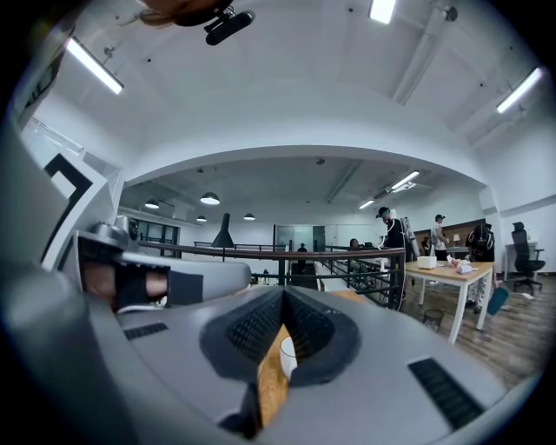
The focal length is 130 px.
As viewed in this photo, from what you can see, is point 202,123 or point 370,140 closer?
point 370,140

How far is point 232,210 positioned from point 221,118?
4.62 m

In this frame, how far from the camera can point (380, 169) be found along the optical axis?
137.42 inches

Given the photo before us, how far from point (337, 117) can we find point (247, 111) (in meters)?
1.26

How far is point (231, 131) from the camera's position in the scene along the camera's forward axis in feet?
4.79

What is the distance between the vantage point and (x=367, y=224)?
5.33m

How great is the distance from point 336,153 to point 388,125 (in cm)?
107.3

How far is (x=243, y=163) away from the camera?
3497 mm

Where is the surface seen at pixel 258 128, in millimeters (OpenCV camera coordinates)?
(-325, -1169, 1433)

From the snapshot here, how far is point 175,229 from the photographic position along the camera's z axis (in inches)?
218.86

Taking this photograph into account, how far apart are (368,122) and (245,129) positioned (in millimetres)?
1679

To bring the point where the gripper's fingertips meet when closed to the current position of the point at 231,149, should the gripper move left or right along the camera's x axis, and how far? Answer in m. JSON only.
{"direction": "left", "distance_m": 0.626}

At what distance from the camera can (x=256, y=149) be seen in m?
1.39

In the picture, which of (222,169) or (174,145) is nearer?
(174,145)

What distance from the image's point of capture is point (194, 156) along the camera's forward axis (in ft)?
4.74

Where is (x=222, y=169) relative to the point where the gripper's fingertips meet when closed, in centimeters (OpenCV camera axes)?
(-190.6, -163.7, 359.8)

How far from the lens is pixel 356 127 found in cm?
135.2

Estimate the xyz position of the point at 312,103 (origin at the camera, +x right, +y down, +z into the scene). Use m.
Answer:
(0.400, -1.665, 1.472)

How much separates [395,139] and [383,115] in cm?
54.6

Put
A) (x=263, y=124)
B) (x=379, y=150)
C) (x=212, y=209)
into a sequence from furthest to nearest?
(x=212, y=209)
(x=263, y=124)
(x=379, y=150)

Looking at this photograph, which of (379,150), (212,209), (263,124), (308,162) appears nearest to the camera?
(379,150)

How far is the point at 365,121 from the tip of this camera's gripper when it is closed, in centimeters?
221.9

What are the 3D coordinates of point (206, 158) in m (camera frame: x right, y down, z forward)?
(-1.022, -0.815, 1.473)

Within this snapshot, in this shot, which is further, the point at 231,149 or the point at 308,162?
the point at 308,162

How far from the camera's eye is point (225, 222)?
807 millimetres

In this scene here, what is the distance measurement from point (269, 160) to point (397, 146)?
3.00 m
